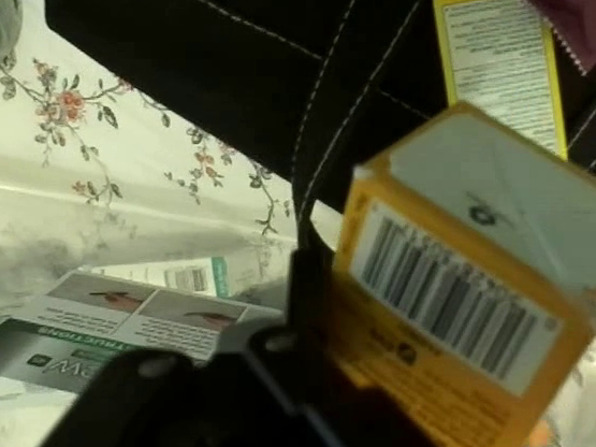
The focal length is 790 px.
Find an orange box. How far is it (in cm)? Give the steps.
Location: (492, 248)
Opposite edges: (345, 207), (581, 352)
Apparent span = √((581 - 345)² + (352 - 207)²) = 277 px
True span ≈ 4.7 cm
Distance = focal length · true span / apparent span = 790 · 4.7 / 277 = 13.4 cm
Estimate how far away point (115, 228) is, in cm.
54.1
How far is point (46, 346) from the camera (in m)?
0.355
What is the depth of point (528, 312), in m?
0.128
